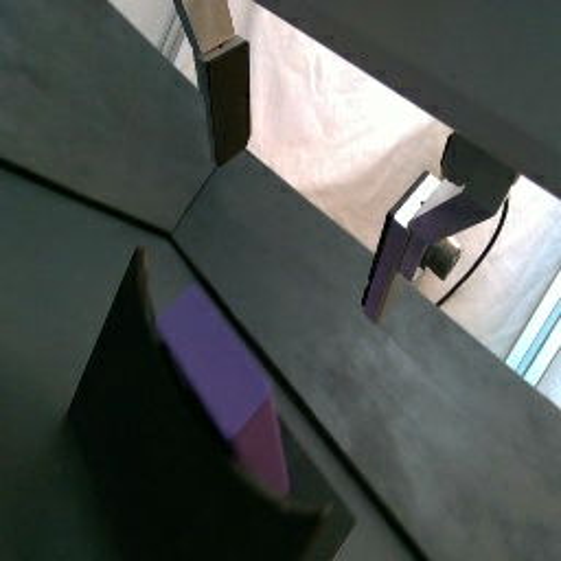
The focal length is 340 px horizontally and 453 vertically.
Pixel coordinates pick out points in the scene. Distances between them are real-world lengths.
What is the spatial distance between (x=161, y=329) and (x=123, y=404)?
3.6 cm

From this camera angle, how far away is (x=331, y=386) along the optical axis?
358 mm

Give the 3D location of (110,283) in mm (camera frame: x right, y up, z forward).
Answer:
(-142, -1, 296)

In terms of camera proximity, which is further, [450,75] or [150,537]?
[150,537]

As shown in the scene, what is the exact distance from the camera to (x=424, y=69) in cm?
6.8

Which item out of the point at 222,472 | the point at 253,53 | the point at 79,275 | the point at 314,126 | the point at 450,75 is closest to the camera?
the point at 450,75

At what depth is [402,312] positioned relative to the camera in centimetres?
41.5

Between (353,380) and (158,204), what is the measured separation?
1.022 ft

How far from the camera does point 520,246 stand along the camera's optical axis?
1.545ft

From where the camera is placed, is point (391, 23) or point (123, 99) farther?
point (123, 99)

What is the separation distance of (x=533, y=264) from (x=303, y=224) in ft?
1.032

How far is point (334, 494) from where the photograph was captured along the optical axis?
0.649 feet

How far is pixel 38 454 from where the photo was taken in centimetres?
14.7

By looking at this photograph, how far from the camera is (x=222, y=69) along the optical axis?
13.2cm

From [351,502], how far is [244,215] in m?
0.331

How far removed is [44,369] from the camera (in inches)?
7.20

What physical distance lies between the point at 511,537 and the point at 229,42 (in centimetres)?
35.1

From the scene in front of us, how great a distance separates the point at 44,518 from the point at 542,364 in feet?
1.625

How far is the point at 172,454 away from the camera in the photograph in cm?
13.3

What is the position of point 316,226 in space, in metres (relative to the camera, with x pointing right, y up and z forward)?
(0.062, 0.061, 0.500)

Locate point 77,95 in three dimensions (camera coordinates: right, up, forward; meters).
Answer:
(-0.223, 0.160, 0.386)

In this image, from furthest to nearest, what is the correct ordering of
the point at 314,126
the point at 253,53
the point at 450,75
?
the point at 253,53 > the point at 314,126 > the point at 450,75

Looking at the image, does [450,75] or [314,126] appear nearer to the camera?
[450,75]
